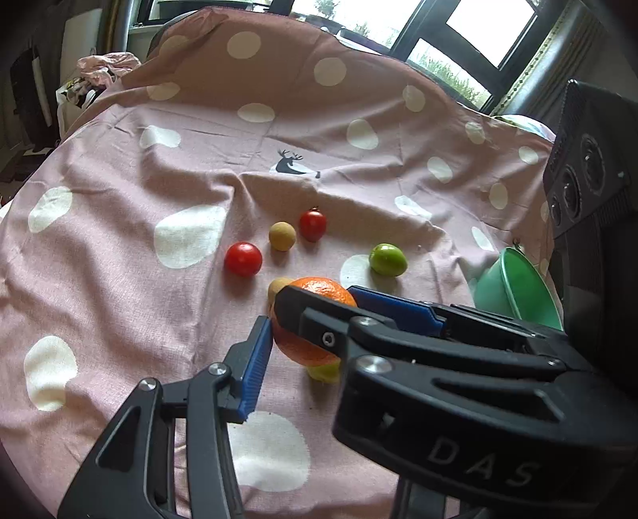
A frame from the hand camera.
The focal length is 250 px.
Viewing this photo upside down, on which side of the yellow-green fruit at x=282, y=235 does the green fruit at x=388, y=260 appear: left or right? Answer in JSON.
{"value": "left"}
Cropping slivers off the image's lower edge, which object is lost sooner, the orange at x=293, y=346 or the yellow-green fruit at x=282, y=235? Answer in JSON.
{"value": "the orange"}
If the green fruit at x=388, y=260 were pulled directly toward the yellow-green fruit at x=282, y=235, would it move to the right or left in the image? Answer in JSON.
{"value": "left"}
